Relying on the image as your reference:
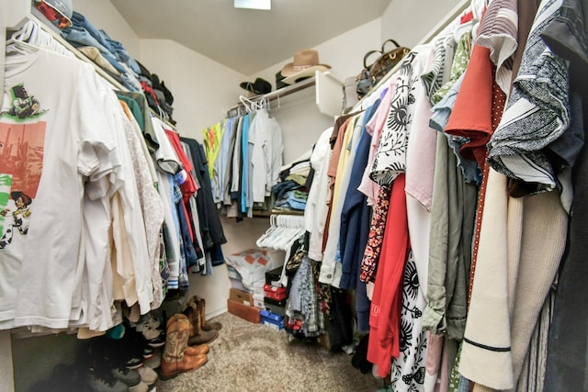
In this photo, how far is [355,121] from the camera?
931 millimetres

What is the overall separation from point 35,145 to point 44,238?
23 centimetres

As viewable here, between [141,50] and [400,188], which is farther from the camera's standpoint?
[141,50]

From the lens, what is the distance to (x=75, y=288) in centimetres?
56

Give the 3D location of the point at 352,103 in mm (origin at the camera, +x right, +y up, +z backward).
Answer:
(382, 607, -1451)

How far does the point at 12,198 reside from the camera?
0.53 meters

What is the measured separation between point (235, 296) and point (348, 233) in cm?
154

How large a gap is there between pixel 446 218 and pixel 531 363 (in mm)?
245

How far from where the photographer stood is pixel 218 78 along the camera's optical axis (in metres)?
2.08

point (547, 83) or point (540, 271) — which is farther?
point (540, 271)

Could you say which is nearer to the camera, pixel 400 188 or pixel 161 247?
pixel 400 188

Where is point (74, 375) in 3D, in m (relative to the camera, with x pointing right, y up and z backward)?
(-0.91, -0.75, -0.93)

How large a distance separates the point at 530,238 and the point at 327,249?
24.2 inches

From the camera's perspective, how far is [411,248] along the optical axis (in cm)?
57

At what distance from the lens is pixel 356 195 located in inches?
29.8

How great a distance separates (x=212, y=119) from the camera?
2055 mm

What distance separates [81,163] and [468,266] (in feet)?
3.03

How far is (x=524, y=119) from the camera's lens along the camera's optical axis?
0.96 ft

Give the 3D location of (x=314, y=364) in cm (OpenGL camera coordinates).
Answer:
(12, -94, -124)

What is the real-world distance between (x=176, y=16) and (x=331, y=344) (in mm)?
2327

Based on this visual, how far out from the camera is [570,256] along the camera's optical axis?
0.29 meters

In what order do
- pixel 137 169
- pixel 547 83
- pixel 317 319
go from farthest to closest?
pixel 317 319
pixel 137 169
pixel 547 83

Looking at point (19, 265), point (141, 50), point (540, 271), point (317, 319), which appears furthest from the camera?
point (141, 50)
